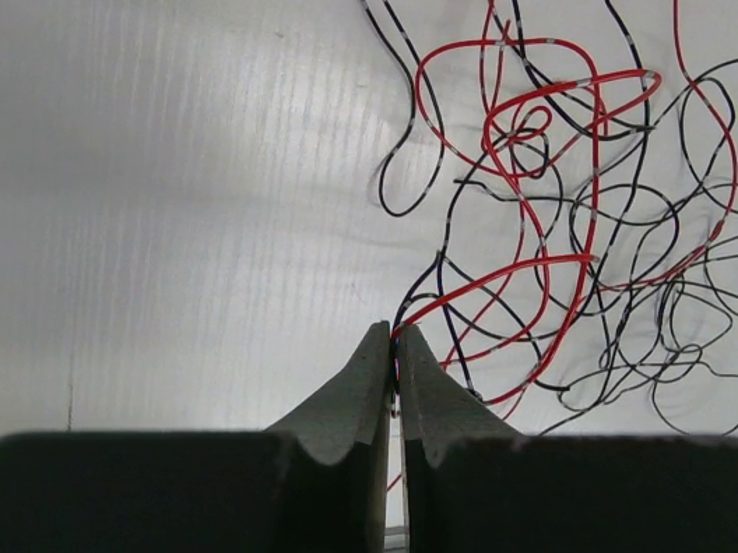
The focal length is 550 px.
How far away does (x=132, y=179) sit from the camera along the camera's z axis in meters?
0.193

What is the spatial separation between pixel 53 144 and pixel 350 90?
0.333ft

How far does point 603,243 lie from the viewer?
0.273 metres

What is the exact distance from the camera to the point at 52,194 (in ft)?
0.612

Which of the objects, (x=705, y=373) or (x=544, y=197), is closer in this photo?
(x=544, y=197)

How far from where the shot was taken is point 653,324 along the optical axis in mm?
307

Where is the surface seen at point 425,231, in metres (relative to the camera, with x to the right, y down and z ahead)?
(0.023, -0.019, 0.238)

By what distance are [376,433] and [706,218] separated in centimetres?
28.5

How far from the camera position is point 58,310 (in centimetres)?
20.1

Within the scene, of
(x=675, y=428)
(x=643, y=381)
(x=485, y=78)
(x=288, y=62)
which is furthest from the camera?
(x=675, y=428)

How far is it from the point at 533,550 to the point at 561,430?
314 millimetres

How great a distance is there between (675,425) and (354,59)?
12.27 inches

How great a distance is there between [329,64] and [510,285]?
0.434 feet

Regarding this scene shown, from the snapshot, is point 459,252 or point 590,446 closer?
point 590,446

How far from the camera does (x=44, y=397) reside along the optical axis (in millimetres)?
211

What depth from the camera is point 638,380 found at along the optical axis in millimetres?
321

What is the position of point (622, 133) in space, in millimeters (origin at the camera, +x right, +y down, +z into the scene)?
(117, -67, 251)

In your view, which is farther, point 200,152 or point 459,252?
point 459,252

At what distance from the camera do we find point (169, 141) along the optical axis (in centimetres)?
19.2

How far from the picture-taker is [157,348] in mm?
219

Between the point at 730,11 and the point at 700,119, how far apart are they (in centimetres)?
4.9

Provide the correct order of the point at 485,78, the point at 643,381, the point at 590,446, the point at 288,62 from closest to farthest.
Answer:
the point at 590,446
the point at 288,62
the point at 485,78
the point at 643,381

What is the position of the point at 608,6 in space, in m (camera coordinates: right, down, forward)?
(0.101, -0.114, 0.225)
